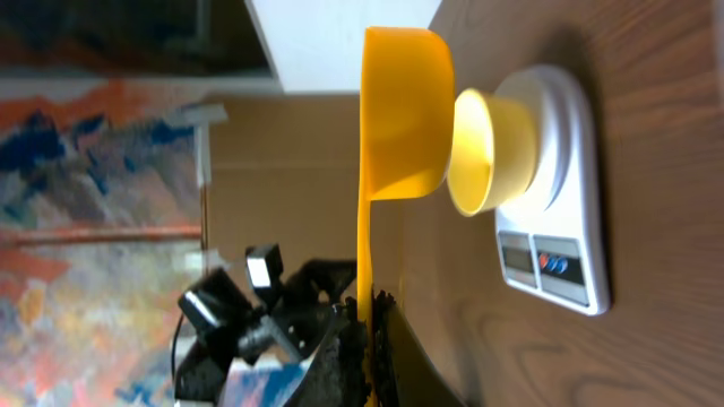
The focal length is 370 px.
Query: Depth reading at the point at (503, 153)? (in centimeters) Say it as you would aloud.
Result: Thirty centimetres.
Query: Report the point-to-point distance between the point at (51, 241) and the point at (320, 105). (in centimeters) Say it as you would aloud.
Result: Eighty-nine centimetres.
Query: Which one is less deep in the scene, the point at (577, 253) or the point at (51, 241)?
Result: The point at (577, 253).
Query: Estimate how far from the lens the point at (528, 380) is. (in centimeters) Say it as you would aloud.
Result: Forty-one centimetres.
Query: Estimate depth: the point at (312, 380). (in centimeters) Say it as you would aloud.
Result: Six centimetres.
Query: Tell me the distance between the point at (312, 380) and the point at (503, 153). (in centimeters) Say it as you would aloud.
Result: Twenty-eight centimetres.
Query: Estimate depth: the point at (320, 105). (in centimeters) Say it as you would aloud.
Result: One hundred fourteen centimetres.
